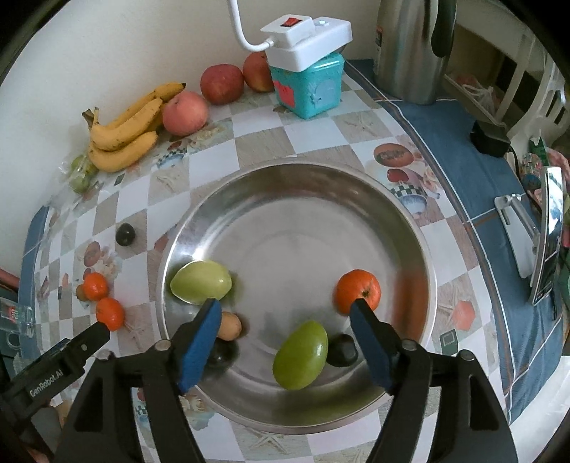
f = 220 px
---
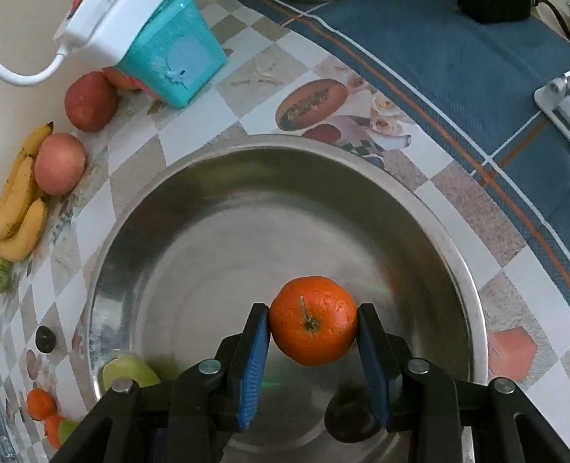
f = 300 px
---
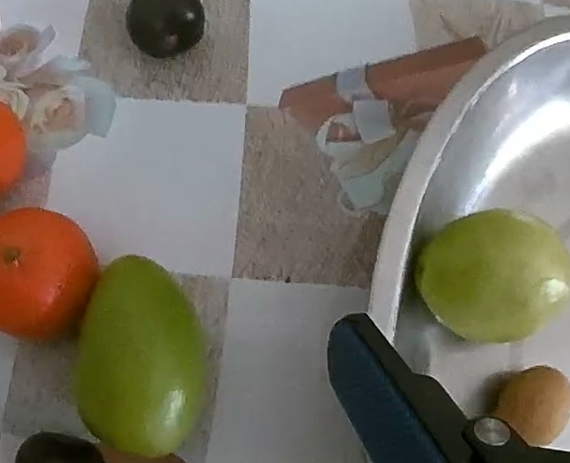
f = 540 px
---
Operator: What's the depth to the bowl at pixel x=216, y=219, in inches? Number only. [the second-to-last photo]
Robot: 6.9
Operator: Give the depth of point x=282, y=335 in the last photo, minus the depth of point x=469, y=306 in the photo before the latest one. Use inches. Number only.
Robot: 3.0
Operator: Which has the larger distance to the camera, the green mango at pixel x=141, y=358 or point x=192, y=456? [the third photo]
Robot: point x=192, y=456
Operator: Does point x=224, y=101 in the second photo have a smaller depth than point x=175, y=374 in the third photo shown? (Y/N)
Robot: N.
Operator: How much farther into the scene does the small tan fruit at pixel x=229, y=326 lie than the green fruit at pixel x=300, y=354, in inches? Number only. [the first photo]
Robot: 1.0
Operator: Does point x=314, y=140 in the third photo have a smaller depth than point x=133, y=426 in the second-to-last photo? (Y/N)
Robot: N.
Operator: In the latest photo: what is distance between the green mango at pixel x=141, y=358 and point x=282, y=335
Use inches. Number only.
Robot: 2.0
